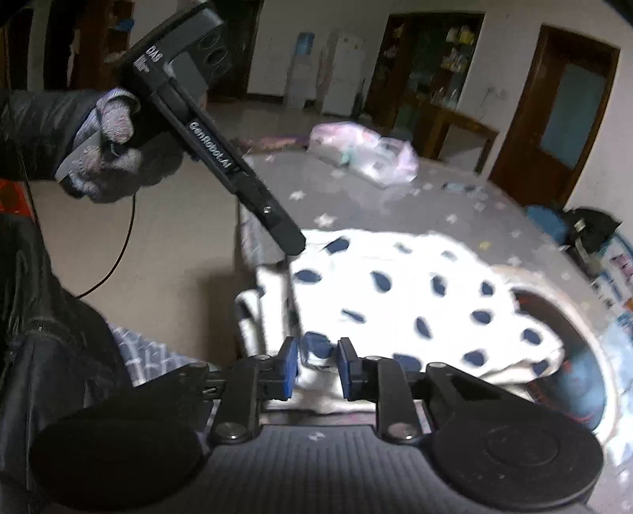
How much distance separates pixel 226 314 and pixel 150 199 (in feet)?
3.25

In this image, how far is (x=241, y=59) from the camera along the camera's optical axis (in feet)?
11.48

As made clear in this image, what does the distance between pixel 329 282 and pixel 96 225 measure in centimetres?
162.8

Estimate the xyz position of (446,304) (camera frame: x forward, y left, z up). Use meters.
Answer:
(0.228, -0.109, -0.026)

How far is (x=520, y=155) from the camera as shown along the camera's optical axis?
2064 millimetres

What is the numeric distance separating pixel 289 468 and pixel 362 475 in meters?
0.01

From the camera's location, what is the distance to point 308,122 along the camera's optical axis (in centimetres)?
343.4

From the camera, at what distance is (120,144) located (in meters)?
0.16

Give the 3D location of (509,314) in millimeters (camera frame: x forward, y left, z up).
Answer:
(214, -169, -36)

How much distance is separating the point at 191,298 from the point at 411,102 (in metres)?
2.47

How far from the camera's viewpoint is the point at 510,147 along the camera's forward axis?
204.4 cm

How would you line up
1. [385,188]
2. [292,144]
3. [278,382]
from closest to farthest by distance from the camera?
[278,382] → [385,188] → [292,144]

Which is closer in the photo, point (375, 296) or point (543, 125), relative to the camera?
point (375, 296)

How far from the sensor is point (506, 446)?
0.04 metres

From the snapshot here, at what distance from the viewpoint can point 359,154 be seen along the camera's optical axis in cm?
48.5

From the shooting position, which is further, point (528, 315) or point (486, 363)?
point (528, 315)

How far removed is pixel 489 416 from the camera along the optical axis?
52 mm

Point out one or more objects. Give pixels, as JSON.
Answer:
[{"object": "dark round plate", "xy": [570, 356]}]
